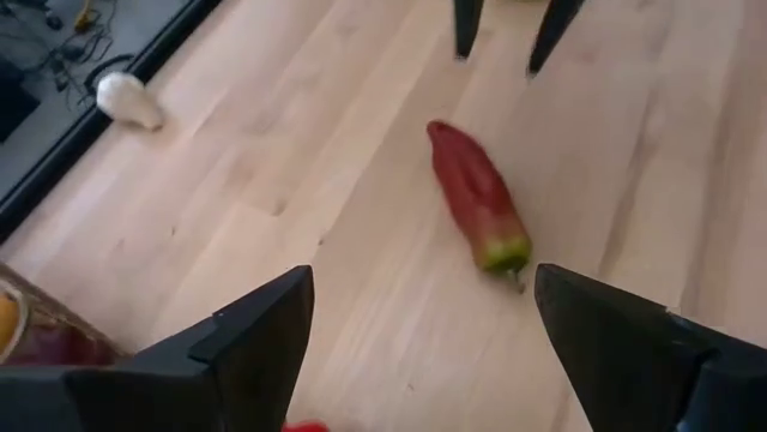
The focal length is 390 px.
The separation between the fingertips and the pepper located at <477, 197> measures 157 mm.
